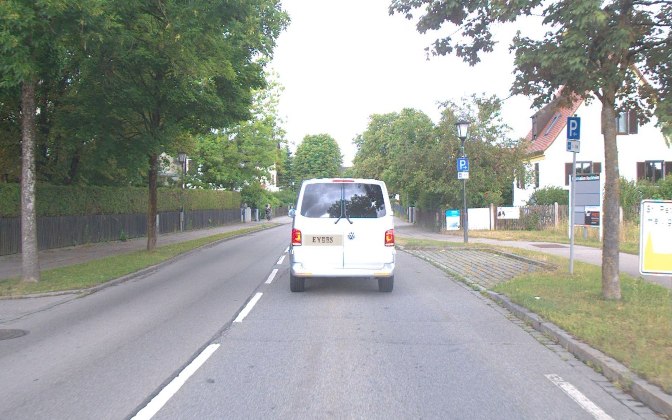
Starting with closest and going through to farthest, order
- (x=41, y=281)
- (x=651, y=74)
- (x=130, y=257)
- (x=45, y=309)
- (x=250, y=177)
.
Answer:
(x=651, y=74), (x=45, y=309), (x=41, y=281), (x=130, y=257), (x=250, y=177)

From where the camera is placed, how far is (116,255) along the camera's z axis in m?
21.4

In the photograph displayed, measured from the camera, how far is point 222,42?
49.2ft

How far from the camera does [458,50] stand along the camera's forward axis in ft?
36.1

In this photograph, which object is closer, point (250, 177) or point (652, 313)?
point (652, 313)

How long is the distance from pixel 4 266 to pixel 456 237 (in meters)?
16.7

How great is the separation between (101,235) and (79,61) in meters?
7.58

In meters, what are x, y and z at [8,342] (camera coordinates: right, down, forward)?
(-3.96, 1.52, 8.22)

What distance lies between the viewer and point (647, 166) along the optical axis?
36990 millimetres

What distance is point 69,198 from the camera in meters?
23.4

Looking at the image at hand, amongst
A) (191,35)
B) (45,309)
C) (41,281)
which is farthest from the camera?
(41,281)

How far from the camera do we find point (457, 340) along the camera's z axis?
25.2 feet

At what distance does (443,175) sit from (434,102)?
3.28 m

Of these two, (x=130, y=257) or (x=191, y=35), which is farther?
(x=130, y=257)

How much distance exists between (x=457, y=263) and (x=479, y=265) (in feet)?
3.31

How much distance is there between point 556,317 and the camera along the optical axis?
837 centimetres

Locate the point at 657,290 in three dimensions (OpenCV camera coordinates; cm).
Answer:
(516, 122, 1053)

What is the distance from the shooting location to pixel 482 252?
2029 cm

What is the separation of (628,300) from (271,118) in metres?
41.7

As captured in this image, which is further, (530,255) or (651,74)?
(530,255)

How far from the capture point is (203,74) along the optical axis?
15831 millimetres

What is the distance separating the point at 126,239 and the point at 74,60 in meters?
9.50

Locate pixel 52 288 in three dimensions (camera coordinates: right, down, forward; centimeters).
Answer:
(-534, 141, 1276)
